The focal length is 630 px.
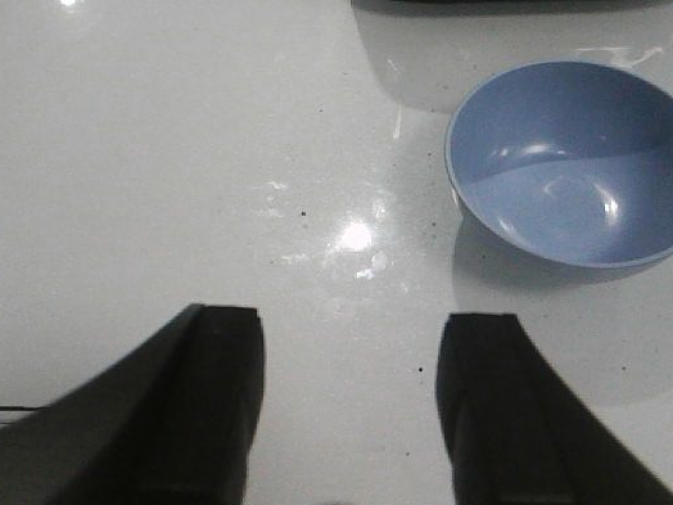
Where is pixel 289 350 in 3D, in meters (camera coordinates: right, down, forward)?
(-0.025, 0.051, 0.336)

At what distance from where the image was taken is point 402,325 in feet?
1.109

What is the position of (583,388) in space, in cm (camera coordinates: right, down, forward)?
(12.1, 6.6, 31.3)

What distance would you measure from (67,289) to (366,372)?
17.7 centimetres

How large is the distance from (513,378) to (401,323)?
0.802 feet

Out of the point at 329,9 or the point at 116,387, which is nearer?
the point at 116,387

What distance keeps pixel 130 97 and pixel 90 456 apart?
1.338 ft

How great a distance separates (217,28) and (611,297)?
33.4 centimetres

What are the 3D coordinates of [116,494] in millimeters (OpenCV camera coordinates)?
(-25, 28, 77)

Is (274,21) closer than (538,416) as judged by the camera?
No

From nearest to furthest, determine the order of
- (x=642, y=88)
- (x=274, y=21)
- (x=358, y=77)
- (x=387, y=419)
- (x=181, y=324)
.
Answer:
(x=181, y=324)
(x=387, y=419)
(x=642, y=88)
(x=358, y=77)
(x=274, y=21)

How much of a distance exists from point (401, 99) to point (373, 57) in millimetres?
46

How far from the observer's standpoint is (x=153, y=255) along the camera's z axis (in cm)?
37.3

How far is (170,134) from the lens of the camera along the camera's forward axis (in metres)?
0.420

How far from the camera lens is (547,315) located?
334 mm

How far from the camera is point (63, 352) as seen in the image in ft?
1.137

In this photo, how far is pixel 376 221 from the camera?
372 millimetres

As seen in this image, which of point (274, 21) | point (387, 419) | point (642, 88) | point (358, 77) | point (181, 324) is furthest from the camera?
point (274, 21)

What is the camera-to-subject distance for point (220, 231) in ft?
1.237

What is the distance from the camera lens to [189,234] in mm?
378

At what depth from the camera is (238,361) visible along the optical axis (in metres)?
0.101

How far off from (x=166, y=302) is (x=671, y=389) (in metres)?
0.264

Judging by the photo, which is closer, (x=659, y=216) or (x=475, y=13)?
(x=659, y=216)
